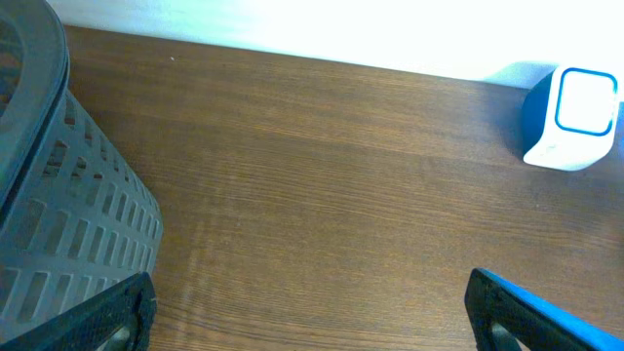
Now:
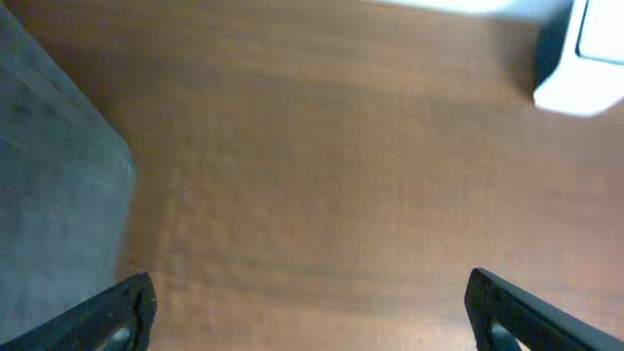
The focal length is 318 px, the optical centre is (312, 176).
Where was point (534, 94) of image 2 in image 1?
[523, 156]
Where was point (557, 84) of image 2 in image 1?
[542, 149]
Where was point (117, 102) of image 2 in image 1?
[148, 162]
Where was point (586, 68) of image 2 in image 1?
[567, 137]
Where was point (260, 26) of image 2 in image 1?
[276, 94]
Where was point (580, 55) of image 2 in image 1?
[560, 126]
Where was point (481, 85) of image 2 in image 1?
[474, 145]
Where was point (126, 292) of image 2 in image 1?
on the gripper
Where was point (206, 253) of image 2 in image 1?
[224, 302]
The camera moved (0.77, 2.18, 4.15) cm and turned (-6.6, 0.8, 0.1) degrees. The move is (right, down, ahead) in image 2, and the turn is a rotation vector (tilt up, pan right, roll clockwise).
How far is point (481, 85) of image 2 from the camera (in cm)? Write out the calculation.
In image 1: (474, 145)
Lens distortion: small
Without the rotation = (474, 145) rotated by (6.6, -0.8, -0.1) degrees = (471, 108)
Disparity in y = 108 - 85 = 23 px
Pixels from centre = 108 - 176 = -68 px
Depth = (focal length * move down - pixels from centre * move ahead) / disparity = (318 * 2.18 - (-68) * 4.15) / 23 = (693.24 - (-282.2)) / 23 = 975.44 / 23 = 42.4 cm
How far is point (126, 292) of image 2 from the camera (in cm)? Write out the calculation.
In image 1: it moves with the camera, so can't triangulate
Depth ≈ 8.1 cm
